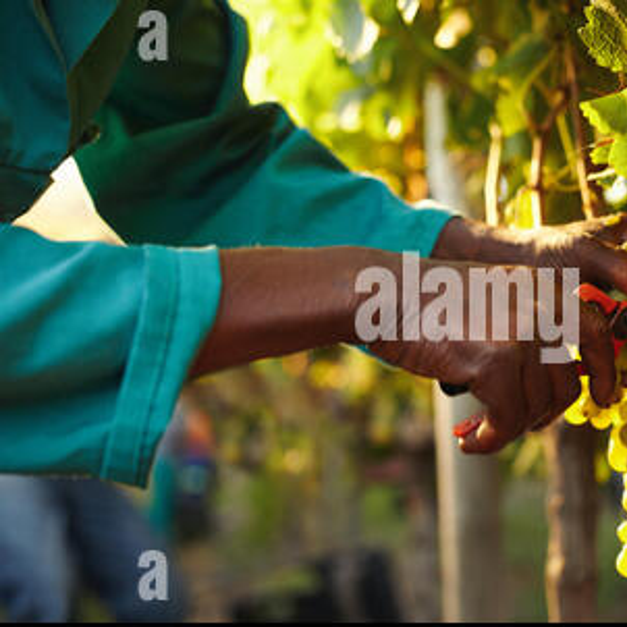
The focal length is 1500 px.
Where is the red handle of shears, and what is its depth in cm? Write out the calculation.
Location: (586, 297)
Opposite edges: (455, 437), (617, 300)
Size in the image = sqrt((617 - 455)^2 + (437 - 300)^2) = 212 px
Real size ≈ 14.2 cm
Depth = focal length * real size / size in the image = 1500 * 14.2 / 212 = 100.5 cm
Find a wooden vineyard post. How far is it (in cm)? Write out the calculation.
Location: (457, 468)
Opposite edges: (432, 82), (474, 617)
Size in the image = sqrt((474 - 432)^2 + (617 - 82)^2) = 537 px
Real size ≈ 66.0 cm
Depth = focal length * real size / size in the image = 1500 * 66.0 / 537 = 184.4 cm
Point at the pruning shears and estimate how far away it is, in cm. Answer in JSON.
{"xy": [621, 322], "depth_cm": 98.1}
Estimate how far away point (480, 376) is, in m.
0.919
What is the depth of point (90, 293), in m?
0.875
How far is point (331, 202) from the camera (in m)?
1.274
